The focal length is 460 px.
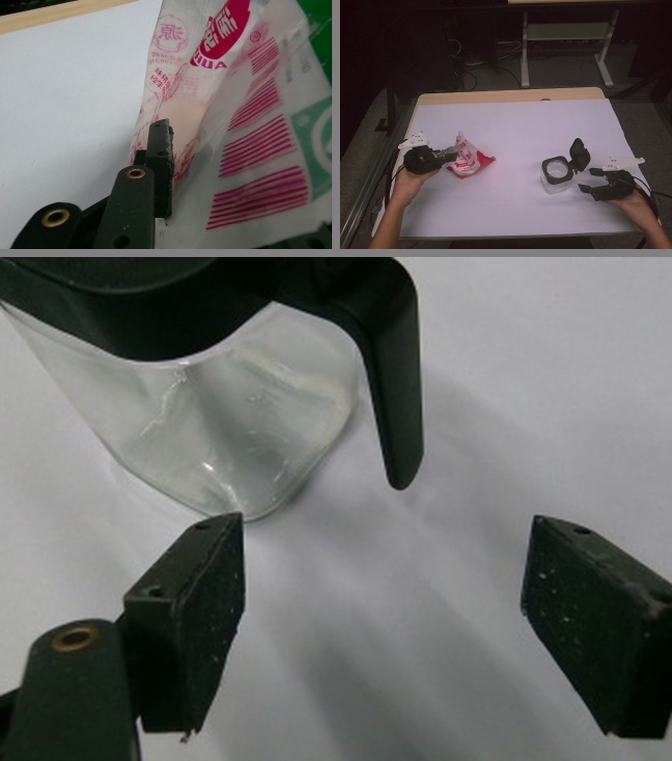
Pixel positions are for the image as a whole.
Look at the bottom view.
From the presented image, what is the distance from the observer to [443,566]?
0.422ft

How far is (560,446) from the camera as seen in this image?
0.146 meters

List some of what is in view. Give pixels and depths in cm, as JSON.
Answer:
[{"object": "jar", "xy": [210, 423], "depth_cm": 16.3}]

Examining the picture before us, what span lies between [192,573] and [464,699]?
0.077m

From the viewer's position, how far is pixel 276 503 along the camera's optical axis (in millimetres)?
143

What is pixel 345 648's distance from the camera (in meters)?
0.119

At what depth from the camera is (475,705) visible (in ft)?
0.359

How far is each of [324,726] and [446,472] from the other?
0.082m

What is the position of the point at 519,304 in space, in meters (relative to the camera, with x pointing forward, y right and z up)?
(0.184, 0.075, 0.083)

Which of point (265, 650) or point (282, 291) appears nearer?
point (282, 291)

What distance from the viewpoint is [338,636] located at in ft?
0.397

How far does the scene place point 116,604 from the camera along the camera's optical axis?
0.130m

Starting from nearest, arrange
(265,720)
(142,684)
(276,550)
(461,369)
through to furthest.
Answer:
(142,684) → (265,720) → (276,550) → (461,369)

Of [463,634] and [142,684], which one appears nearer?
[142,684]

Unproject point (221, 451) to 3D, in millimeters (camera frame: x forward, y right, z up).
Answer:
(156, -39, 20)

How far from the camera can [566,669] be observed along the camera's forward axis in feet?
0.272

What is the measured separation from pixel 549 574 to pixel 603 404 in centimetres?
9.5

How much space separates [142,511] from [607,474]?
5.76 inches
